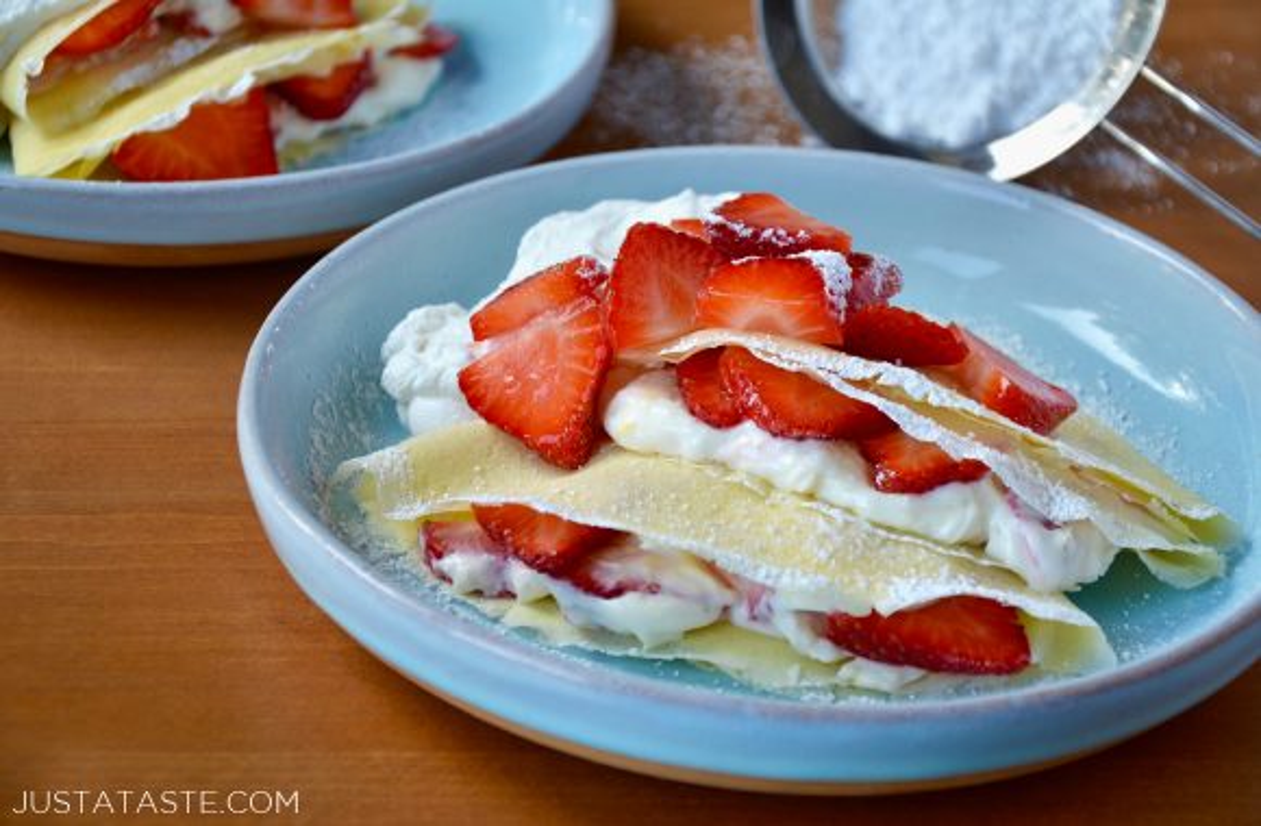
In the comparison between the crepe near (718, 540) and the metal handle, the closer to the camera is the crepe.
The real width of the strawberry cream cheese crepe near (759, 461) is roughly nine centimetres.
The real-world width of the metal handle is close to two centimetres.
The z-distance from the camera to the strawberry cream cheese crepe near (759, 461) is fifty-two centimetres.
Judging from the image, the sliced strawberry near (940, 637) is about four centimetres long.
Measured along its longest side, the strawberry cream cheese crepe near (759, 461) is about sixteen centimetres.
